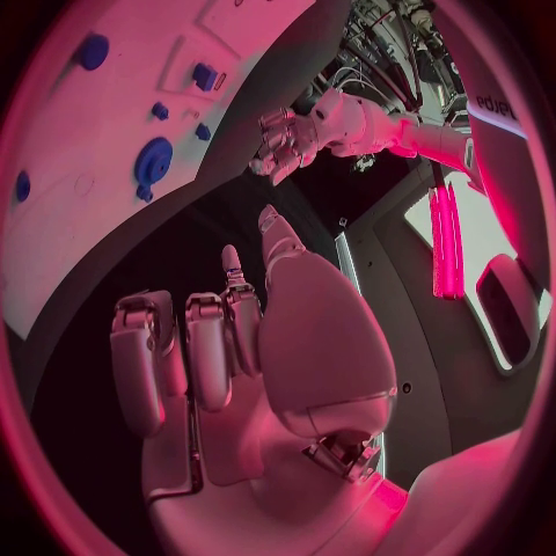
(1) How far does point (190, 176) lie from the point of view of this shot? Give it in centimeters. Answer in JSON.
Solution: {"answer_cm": 29.4}
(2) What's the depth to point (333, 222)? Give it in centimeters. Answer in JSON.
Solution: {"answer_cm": 299.5}
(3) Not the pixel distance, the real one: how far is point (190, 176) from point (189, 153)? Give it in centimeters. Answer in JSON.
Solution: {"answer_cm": 7.2}
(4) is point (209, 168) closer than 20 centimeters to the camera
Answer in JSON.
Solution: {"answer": false}
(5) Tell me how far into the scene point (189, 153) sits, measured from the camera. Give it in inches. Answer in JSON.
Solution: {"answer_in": 9.0}
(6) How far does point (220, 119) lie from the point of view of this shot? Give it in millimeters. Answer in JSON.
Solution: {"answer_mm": 233}
